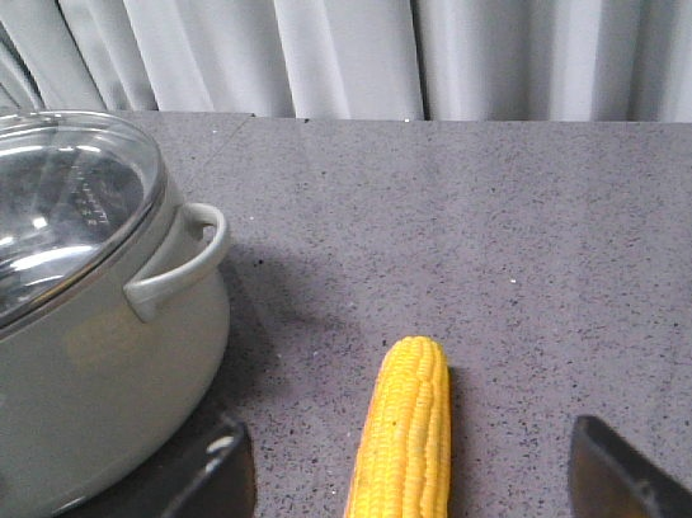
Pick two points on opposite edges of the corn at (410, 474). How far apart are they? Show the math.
Real size ≈ 4.6 cm
Endpoints: (355, 470), (449, 478)
Size in pixels = sqrt((449 - 355)^2 + (478 - 470)^2) = 94 px
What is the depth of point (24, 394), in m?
0.280
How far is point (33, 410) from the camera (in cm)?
28.6
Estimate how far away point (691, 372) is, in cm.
37.7
